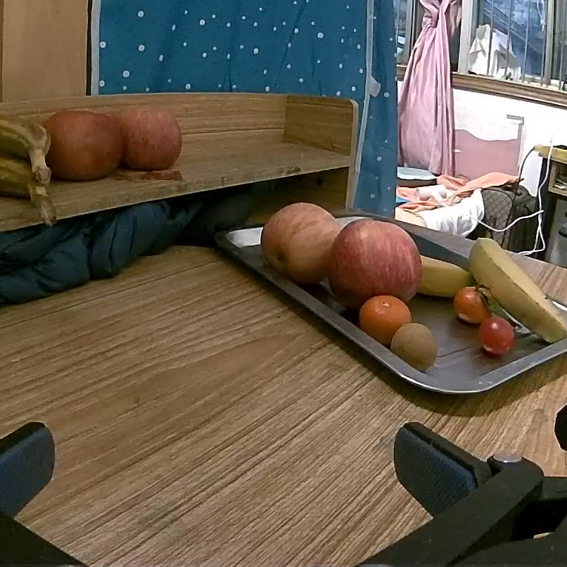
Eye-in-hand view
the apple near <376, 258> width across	2.4 inches.
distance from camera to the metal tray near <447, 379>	10.4 inches.
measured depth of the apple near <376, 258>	12.7 inches.
